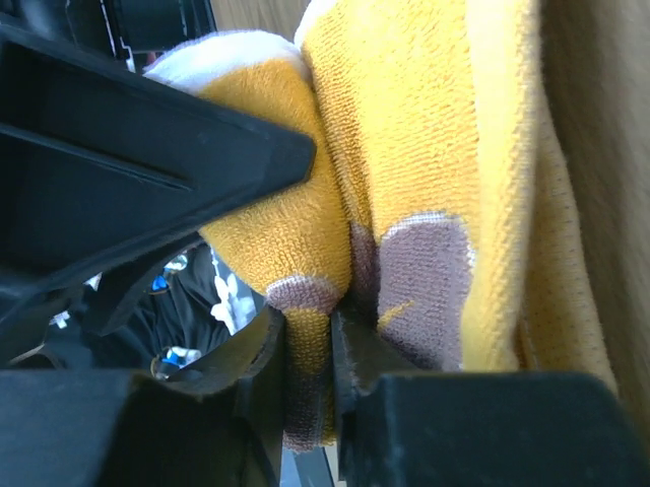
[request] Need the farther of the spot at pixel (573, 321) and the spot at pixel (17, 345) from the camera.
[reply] the spot at pixel (17, 345)
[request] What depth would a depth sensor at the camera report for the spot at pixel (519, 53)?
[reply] 7.1cm
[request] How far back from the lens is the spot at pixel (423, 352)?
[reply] 10.0cm
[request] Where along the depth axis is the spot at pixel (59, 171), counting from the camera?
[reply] 11.1cm
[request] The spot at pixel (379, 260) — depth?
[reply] 11.2cm
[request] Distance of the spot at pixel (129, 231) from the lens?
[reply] 11.5cm
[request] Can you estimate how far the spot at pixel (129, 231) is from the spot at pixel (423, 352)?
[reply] 8.8cm
